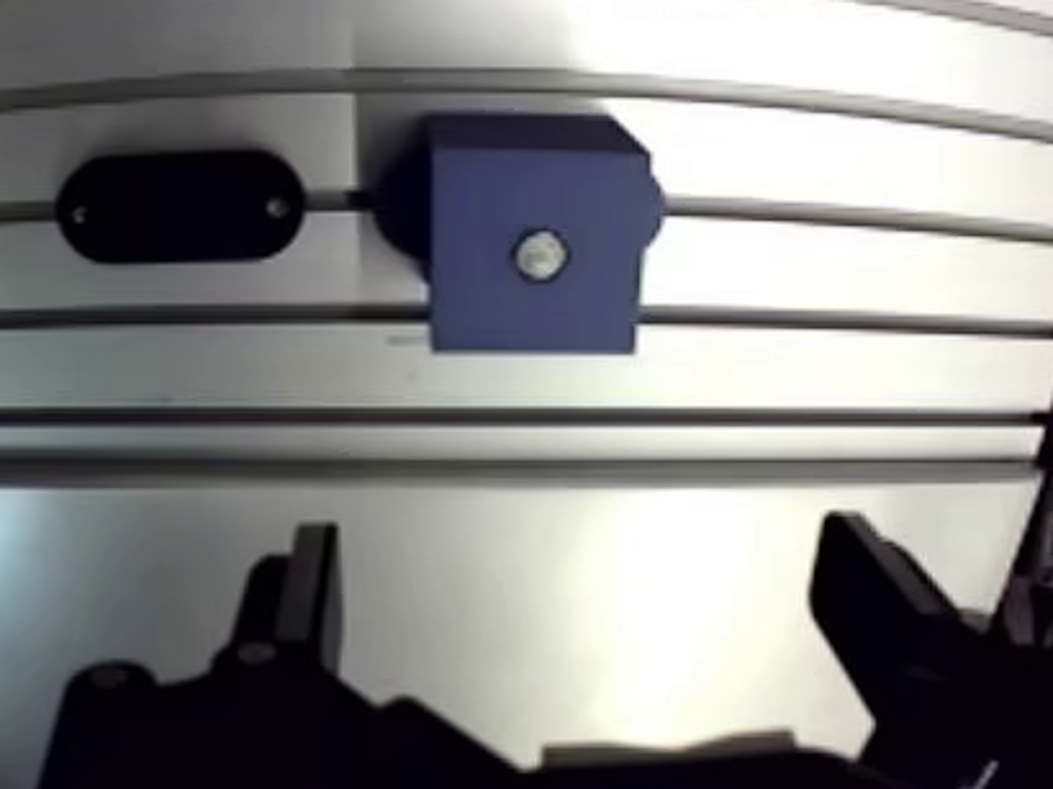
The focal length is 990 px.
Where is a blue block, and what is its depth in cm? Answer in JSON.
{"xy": [530, 224], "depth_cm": 32.9}
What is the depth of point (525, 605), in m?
0.488
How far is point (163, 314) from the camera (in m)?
0.426
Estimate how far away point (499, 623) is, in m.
0.493
